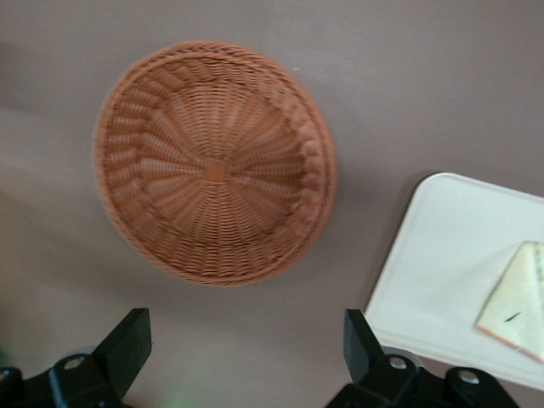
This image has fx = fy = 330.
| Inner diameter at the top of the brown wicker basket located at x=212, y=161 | 27.3 centimeters |
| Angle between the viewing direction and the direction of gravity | 18 degrees |
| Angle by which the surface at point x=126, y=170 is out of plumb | 33 degrees |
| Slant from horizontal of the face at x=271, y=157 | 3 degrees |
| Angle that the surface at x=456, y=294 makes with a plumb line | 90 degrees |
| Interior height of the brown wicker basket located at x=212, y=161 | 4.8 centimeters |
